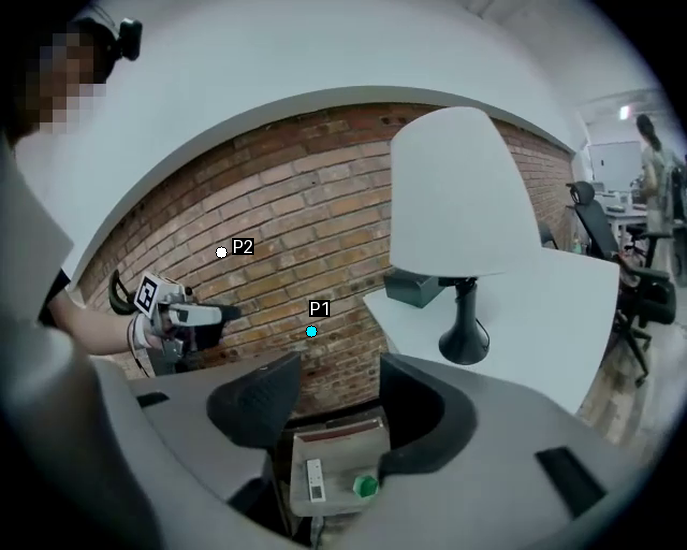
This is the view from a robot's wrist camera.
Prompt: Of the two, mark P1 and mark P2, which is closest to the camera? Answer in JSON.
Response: {"value": "mark P2"}

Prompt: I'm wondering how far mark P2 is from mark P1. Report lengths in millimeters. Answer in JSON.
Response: {"value_mm": 460}

